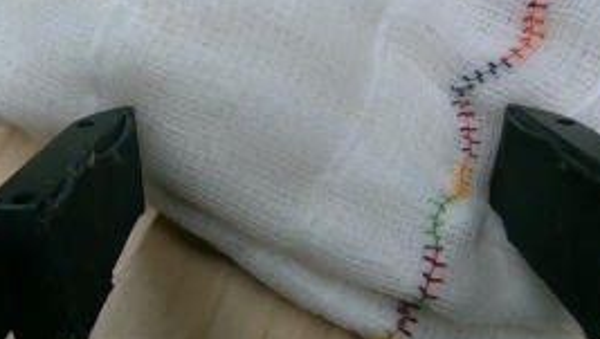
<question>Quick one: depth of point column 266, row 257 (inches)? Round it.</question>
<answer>4</answer>
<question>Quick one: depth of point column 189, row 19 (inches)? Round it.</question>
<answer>3</answer>
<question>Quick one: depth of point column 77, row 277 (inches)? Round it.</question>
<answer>3</answer>
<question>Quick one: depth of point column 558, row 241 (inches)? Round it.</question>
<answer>3</answer>
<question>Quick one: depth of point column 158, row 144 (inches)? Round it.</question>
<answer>3</answer>
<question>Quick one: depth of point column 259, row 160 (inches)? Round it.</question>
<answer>3</answer>
